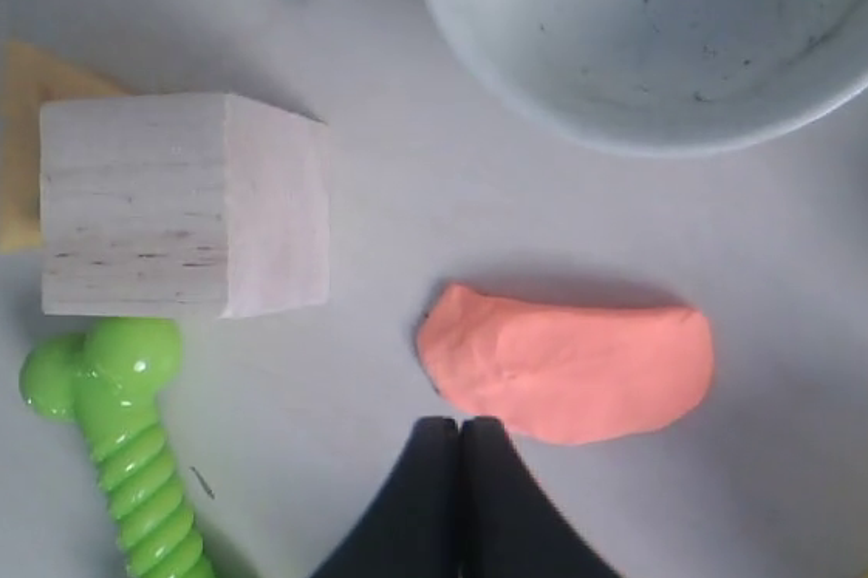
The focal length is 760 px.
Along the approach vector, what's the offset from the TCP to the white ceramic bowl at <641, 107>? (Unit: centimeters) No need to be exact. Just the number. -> 11
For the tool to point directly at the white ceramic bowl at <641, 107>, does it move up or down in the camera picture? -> up
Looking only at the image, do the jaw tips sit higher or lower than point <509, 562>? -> higher
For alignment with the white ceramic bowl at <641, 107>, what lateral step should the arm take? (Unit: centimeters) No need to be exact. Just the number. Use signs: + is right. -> 5
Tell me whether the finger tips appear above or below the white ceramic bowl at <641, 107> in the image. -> below
